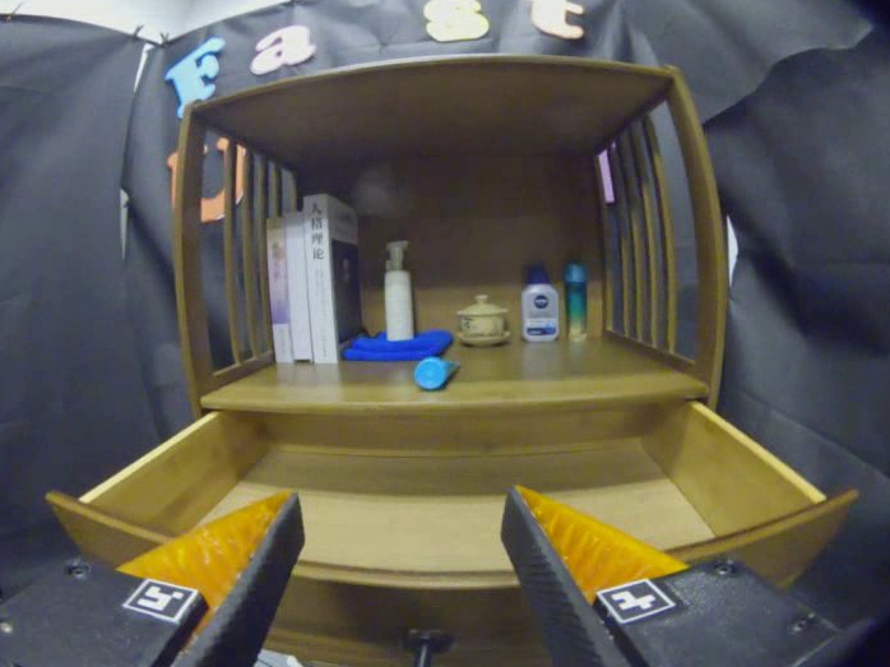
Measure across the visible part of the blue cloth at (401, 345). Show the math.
Real size ≈ 14.7 cm
Edge pixels: (347, 347), (449, 344)
Size in pixels = sqrt((449 - 347)^2 + (347 - 344)^2) = 102 px
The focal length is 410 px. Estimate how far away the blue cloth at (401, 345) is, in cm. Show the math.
Depth = focal length * real size / size in pixels = 410 * 14.7 / 102 = 59.1 cm
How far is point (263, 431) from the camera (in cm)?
48.1
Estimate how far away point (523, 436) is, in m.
0.443
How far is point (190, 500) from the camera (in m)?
0.316
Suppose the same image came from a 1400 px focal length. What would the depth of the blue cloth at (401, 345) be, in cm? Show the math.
Depth = focal length * real size / size in pixels = 1400 * 14.7 / 102 = 201.8 cm
